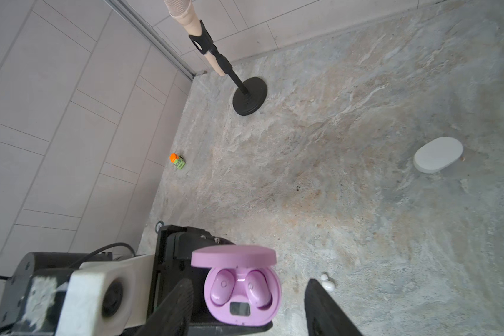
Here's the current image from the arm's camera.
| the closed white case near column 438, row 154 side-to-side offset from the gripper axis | Right: 30.6 cm |
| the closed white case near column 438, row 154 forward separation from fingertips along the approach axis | 22.6 cm |
